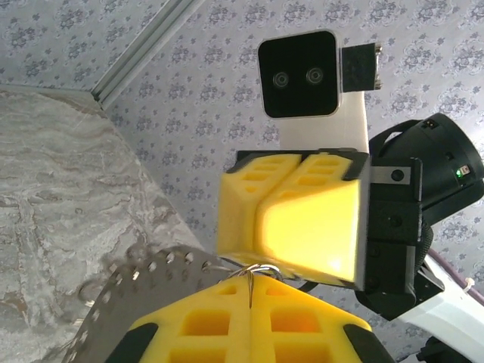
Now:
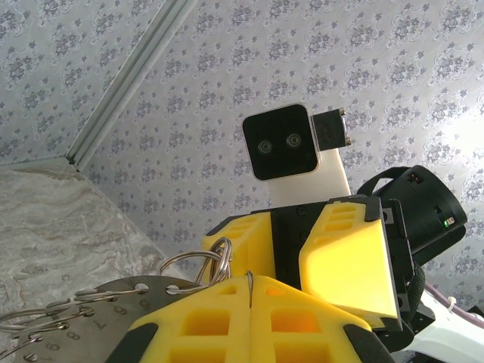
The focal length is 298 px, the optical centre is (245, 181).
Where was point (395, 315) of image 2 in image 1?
moved
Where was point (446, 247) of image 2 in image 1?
moved
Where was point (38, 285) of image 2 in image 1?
[51, 212]
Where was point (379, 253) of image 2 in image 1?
moved
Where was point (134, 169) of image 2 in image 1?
[159, 116]
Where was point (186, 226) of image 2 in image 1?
[202, 185]
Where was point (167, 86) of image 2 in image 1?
[209, 34]
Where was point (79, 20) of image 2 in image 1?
out of view
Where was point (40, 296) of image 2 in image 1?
[52, 224]
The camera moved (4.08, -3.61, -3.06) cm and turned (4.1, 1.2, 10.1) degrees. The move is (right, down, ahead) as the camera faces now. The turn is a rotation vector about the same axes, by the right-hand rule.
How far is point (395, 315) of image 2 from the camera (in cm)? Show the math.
In image 1: it moved, so can't triangulate
Depth: about 9.9 cm
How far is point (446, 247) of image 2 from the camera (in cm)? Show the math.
In image 1: it moved, so can't triangulate
Depth: about 24.4 cm
